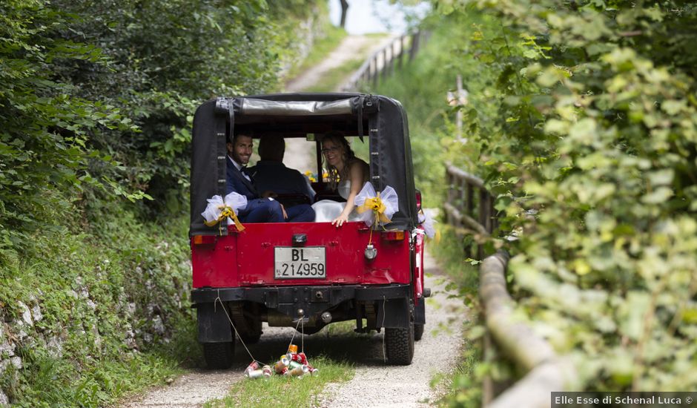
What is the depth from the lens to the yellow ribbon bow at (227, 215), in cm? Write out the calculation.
Edges: (205, 221), (245, 228)
True size across the line of sight ≈ 36.7 cm
Size in the image = √((245 − 205)² + (228 − 221)²) = 41 px
Focal length ≈ 1840 px
Depth = focal length × true size / size in the image = 1840 × 36.7 / 41 = 1647.0 cm
